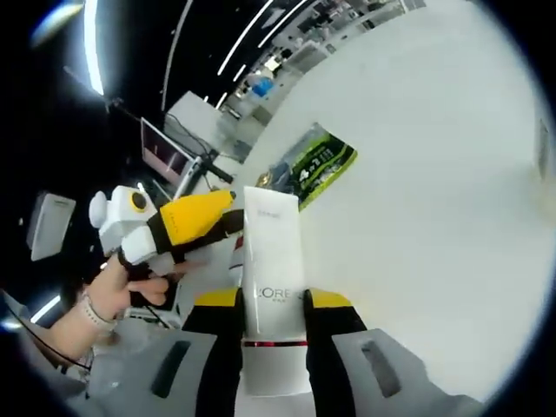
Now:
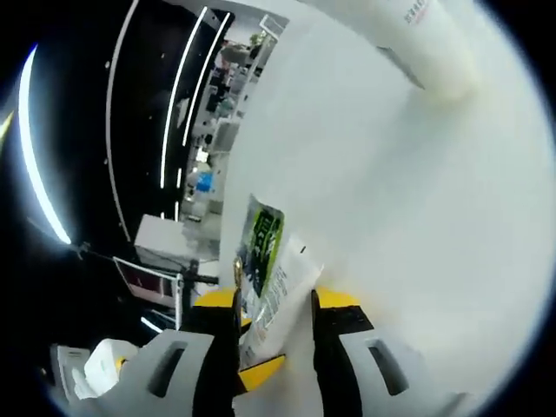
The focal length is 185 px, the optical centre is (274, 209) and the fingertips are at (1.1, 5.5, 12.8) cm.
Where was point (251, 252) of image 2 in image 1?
[293, 173]
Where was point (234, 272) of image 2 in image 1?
[258, 182]
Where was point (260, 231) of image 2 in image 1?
[315, 158]
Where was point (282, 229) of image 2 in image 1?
[348, 167]
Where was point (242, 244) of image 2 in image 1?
[282, 162]
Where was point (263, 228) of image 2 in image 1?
[321, 156]
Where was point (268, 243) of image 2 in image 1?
[322, 173]
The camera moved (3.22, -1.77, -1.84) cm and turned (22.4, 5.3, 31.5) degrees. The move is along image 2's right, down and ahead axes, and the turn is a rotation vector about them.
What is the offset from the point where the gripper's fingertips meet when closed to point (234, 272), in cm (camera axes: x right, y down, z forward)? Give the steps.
In image 1: (258, 182)
Lens distortion: too large to triangulate
Depth by eye ≈ 33.9 cm
Right of the camera ≈ -7.9 cm
Down from the camera ≈ 12.3 cm
Offset = (right, down, depth) − fingertips = (-7.9, 12.3, 33.9) − (1.1, 5.5, 12.8) = (-9.0, 6.8, 21.1) cm
Would closing now pinch that exact spot? no
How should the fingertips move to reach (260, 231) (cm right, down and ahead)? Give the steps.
In image 1: (315, 158)
Lens distortion: small
Without the rotation = (315, 158) rotated by (-22.4, -5.3, -31.5) degrees = (285, 220)
Parallax in x = 285 − 260 = 25 px
Pixels from centre = 285 − 274 = 11 px
Depth = (focal length × move right − pixels from centre × move ahead) / parallax = (185 × 3.22 − 11 × (-1.84)) / 25 = (595.7 − (-20.24)) / 25 = 615.94 / 25 = 24.6 cm
Right of the camera ≈ -2.0 cm
Down from the camera ≈ 3.0 cm
Offset = (right, down, depth) − fingertips = (-2.0, 3.0, 24.6) − (1.1, 5.5, 12.8) = (-3.1, -2.5, 11.8) cm
Would closing now pinch that exact spot? no
